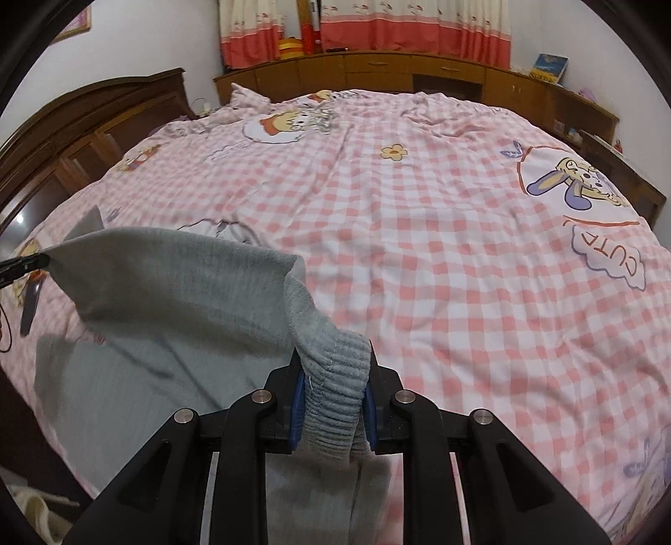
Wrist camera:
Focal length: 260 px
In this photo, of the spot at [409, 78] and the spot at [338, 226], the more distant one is the spot at [409, 78].
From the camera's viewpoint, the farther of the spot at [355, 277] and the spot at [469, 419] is the spot at [355, 277].
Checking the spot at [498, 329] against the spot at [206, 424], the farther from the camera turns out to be the spot at [498, 329].
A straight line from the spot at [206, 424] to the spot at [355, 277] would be 0.22 m long.
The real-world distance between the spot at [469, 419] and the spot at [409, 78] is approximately 2.24 m.
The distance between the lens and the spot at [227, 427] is 0.06 m.
